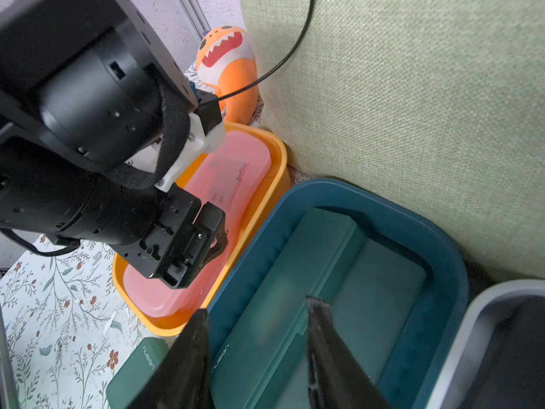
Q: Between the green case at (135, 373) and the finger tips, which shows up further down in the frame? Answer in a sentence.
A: The green case at (135, 373) is further down in the frame.
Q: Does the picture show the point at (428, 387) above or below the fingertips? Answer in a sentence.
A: The point at (428, 387) appears below the fingertips in the picture.
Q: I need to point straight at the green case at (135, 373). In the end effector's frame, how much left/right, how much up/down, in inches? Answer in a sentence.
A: In the gripper's frame, pointing the fingers straight at the green case at (135, 373) calls for a shift of 5.3 inches left and 8.2 inches down.
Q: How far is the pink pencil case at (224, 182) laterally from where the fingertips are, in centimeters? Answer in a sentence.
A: The left/right gap between the gripper fingers and the pink pencil case at (224, 182) measures 4.3 centimeters left.
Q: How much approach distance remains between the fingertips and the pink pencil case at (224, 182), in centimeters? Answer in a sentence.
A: Looking down the gripper's axis, the fingertips are behind the pink pencil case at (224, 182) by 21.8 centimeters.
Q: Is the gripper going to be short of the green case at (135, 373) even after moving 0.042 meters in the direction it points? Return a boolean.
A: True
